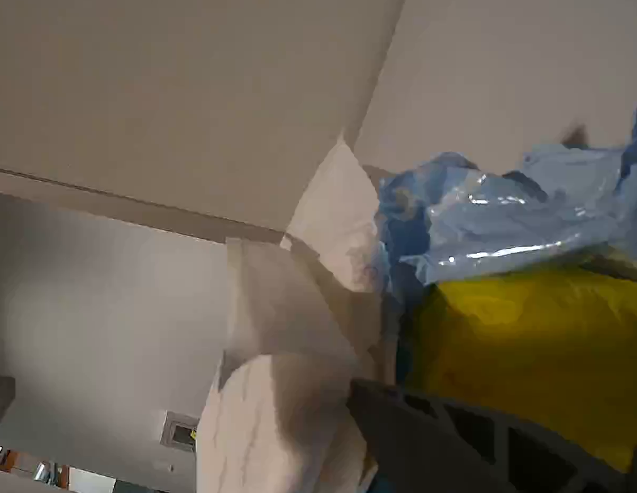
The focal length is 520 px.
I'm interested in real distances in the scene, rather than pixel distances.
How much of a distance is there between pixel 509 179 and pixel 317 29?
48.9 cm

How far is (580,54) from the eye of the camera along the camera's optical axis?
25.7 centimetres

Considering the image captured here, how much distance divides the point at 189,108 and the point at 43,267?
7.392 feet

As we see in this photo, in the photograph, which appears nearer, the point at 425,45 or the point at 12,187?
the point at 425,45

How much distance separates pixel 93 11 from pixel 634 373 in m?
0.610

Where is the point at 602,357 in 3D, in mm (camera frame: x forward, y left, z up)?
(130, -68, -26)

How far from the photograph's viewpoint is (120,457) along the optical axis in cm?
322.8

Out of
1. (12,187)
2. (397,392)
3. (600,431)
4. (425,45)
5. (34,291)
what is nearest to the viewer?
(397,392)

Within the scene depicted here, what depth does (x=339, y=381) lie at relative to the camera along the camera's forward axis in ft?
0.400

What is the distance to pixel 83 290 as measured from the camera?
2.555m

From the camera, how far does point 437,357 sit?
0.140 m

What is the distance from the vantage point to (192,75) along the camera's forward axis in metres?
0.592

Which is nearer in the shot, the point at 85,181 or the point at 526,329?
the point at 526,329

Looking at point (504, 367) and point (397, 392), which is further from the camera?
point (504, 367)

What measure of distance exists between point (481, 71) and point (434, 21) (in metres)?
0.131

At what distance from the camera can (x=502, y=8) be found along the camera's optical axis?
34.3 cm

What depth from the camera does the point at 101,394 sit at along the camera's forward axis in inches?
116.03

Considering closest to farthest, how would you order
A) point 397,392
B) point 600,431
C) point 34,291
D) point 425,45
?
point 397,392
point 600,431
point 425,45
point 34,291

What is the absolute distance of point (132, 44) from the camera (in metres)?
0.567

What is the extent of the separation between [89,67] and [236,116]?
0.624 ft

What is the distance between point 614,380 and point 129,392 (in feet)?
10.389

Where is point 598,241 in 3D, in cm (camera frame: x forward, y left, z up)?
(13.4, -6.8, 0.1)

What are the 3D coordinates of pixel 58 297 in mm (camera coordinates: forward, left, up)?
(2565, 1368, -285)
